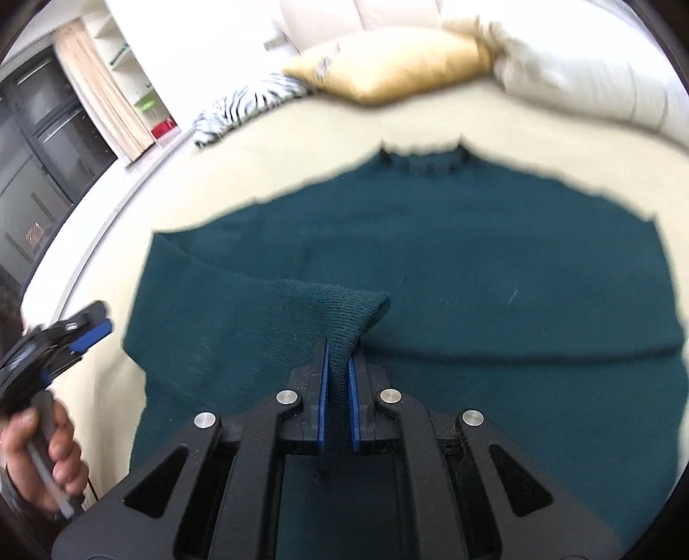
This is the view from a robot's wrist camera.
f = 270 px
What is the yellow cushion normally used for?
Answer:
Resting or leaning on
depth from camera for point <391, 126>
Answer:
28.5 cm
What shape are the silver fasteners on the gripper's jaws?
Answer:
The silver fasteners are round.
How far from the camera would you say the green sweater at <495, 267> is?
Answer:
14.4 cm
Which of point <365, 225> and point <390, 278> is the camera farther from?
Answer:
Point <365, 225>
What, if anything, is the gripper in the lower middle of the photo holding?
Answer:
It is pinching part of a dark green knit garment.
